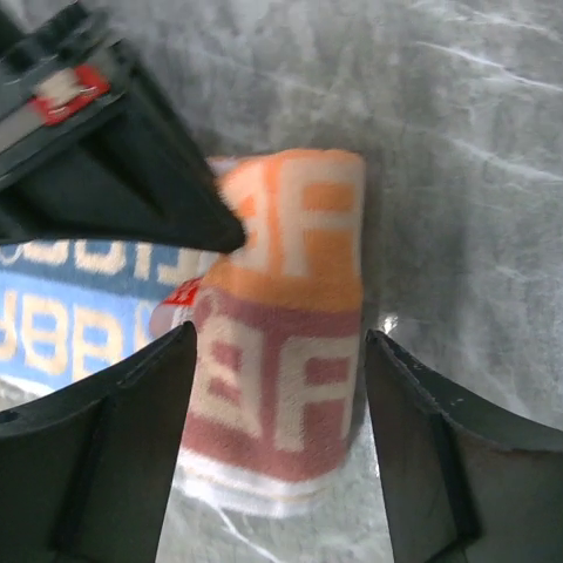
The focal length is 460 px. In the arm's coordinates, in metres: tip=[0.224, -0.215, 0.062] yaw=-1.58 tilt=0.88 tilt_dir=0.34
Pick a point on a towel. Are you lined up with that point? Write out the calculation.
Towel: at (273, 310)
Where the gripper would land if lowered straight down: (298, 331)
Gap right in the image ≈ -0.009 m
Gap up in the image ≈ 0.007 m
Image right, in the arm's axes = (cos(yaw), sin(yaw)) = (cos(-1.58), sin(-1.58)) = (-0.009, -1.000)
Image up, in the arm's axes = (-sin(yaw), cos(yaw)) = (1.000, -0.009)
Move = gap right · image right + gap up · image up = -0.009 · (-0.009, -1.000) + 0.007 · (1.000, -0.009) = (0.007, 0.009) m
New position = tip + move = (0.224, -0.215) + (0.007, 0.009) = (0.231, -0.206) m
Length of the move = √(0.007² + 0.009²) = 0.011 m
Lined up (within 0.02 m)? 0.011 < 0.02, so yes
